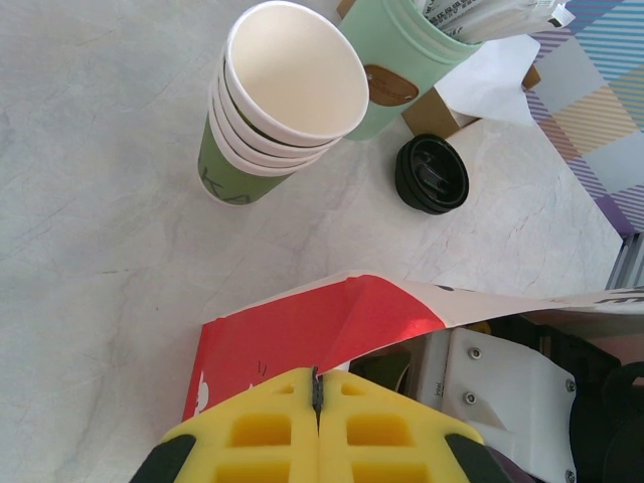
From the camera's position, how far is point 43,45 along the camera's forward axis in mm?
314

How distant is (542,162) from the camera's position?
1.936 feet

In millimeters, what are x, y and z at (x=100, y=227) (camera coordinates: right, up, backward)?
(-165, 11, -299)

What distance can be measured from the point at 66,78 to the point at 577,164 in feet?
2.472

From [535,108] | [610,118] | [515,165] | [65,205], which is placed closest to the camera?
[65,205]

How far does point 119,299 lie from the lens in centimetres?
29.3

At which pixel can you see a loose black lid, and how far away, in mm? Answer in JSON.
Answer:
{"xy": [431, 173], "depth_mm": 445}

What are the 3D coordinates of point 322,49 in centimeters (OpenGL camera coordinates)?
(0.4, 12.3, -25.0)

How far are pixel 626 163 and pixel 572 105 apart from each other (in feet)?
0.428

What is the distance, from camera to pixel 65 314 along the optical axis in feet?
0.905

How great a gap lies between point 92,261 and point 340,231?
0.219 meters

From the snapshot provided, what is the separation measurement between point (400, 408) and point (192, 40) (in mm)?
399

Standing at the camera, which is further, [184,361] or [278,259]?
[278,259]

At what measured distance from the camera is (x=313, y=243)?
0.379m

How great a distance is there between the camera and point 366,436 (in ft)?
0.240

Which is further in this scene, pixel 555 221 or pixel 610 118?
pixel 610 118

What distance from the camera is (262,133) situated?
0.722 ft

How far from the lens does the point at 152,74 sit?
0.349m
